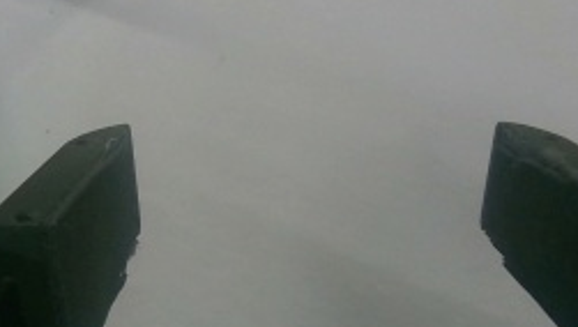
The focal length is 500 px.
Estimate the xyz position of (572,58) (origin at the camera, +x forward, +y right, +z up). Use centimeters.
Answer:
(18.3, 10.2, 3.8)

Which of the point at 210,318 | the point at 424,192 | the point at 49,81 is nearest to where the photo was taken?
the point at 210,318

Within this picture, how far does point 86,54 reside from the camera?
181 millimetres

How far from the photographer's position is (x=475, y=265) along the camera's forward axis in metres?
0.143

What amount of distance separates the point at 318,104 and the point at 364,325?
0.242 feet

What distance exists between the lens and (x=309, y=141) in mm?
163

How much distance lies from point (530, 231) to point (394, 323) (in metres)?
0.056

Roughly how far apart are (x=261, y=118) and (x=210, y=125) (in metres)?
0.017

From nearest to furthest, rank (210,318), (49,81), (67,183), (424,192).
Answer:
(67,183), (210,318), (424,192), (49,81)

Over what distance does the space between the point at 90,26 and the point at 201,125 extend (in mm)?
65

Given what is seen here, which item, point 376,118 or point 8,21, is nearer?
point 376,118

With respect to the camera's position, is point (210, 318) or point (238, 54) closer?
point (210, 318)

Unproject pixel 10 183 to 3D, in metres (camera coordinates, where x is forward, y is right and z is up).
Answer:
(0.154, -0.087, -0.006)

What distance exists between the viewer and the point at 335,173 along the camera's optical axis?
0.515ft

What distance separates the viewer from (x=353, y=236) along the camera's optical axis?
14.7cm

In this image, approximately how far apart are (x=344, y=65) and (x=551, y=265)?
0.110 m

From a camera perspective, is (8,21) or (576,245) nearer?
(576,245)

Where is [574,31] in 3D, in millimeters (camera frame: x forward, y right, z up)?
(190, 107, 50)

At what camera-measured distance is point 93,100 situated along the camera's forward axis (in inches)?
6.71

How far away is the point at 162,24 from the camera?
0.189 metres

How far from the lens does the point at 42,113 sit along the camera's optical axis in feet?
0.549

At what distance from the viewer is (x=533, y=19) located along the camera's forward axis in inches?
7.57
